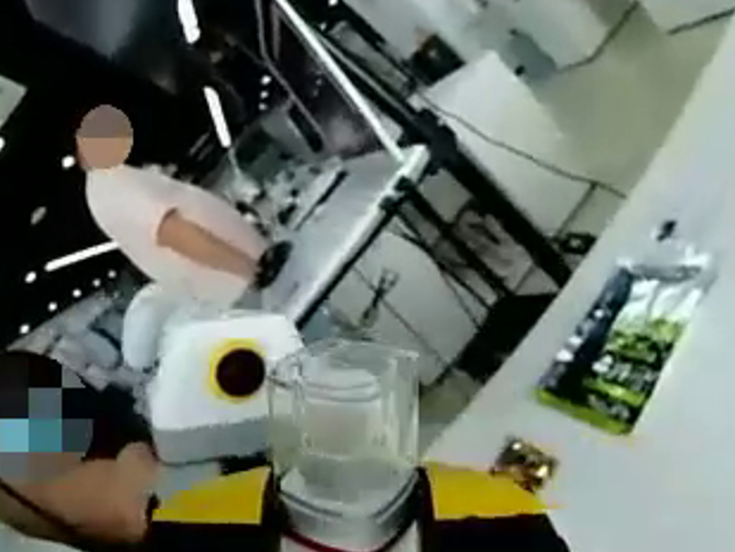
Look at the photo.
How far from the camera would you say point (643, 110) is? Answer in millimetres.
~2102 millimetres.
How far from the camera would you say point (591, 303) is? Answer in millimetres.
~419 millimetres.
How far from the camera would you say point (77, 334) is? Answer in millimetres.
~4411 millimetres.
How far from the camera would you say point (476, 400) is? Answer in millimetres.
~455 millimetres.
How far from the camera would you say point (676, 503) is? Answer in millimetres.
~224 millimetres.
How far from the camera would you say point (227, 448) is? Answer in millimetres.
~201 millimetres.
